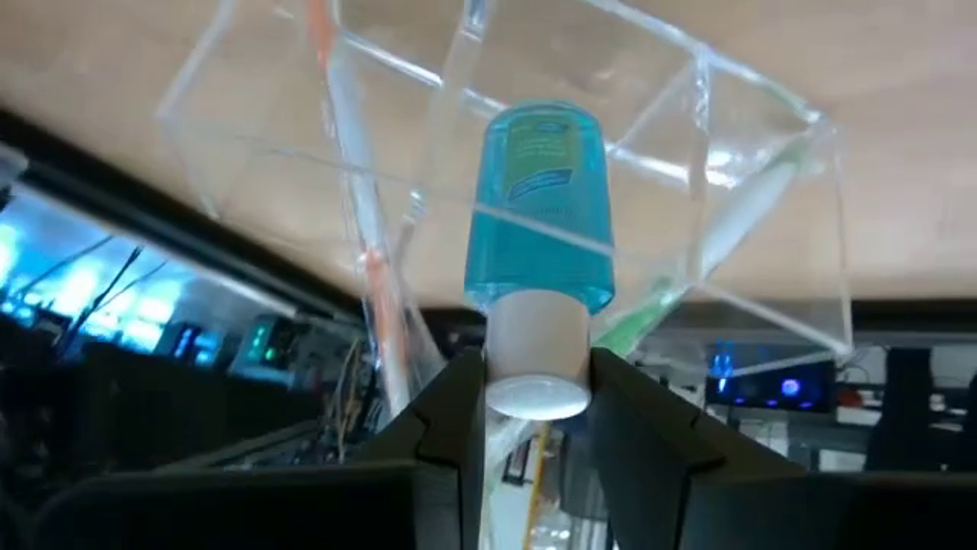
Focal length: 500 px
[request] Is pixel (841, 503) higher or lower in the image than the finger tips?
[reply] lower
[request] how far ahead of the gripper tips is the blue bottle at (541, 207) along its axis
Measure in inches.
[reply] 0.6
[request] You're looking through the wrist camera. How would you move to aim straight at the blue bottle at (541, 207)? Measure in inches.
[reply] right: 0.0, then up: 1.3
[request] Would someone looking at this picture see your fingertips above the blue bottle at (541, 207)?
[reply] no
